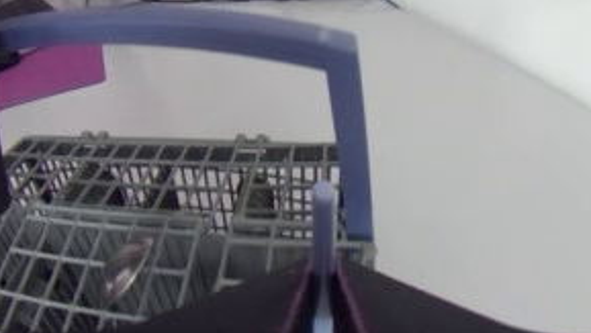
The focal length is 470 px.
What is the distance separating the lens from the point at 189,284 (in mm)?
168

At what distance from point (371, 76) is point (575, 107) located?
282 millimetres

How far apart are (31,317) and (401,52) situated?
62.7cm

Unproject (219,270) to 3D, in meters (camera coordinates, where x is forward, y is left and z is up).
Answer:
(0.175, 0.029, -0.040)

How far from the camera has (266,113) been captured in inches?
20.79

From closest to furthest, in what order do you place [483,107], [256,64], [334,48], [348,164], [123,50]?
[334,48], [348,164], [483,107], [256,64], [123,50]

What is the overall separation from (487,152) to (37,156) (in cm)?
40.6

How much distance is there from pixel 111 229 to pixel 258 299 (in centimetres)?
13.7

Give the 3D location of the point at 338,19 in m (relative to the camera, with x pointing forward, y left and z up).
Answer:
(0.809, -0.076, 0.266)

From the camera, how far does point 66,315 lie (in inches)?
6.25

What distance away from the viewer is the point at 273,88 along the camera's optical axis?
22.91 inches

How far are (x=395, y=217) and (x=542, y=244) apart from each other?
0.127 metres

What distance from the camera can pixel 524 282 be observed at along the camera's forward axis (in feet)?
1.017

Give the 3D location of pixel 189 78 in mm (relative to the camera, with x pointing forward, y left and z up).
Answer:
(616, 146, 119)

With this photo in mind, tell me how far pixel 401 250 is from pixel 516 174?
16.0 cm

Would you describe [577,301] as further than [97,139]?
Yes

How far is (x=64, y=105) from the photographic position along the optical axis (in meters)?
0.572

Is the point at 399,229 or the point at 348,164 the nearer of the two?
the point at 348,164

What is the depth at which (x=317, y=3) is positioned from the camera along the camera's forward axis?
35.44 inches

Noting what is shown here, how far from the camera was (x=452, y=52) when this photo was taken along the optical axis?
2.226 feet

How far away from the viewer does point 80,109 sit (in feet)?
1.829

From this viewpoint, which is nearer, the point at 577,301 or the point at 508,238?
the point at 577,301

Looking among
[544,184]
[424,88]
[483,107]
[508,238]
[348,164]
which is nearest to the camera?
[348,164]
